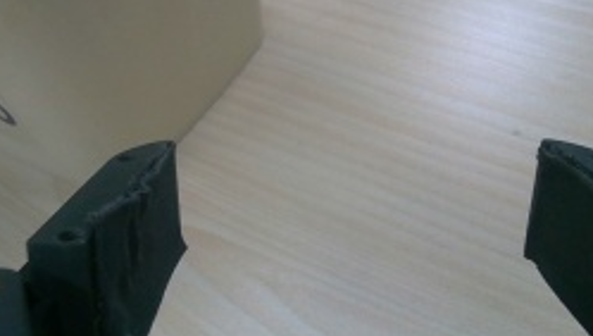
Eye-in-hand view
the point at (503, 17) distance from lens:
29 centimeters.
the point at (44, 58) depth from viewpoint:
17 centimeters.
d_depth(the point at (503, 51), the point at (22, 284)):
21 centimeters.
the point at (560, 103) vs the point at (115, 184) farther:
The point at (560, 103).
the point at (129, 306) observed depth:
8 centimeters.
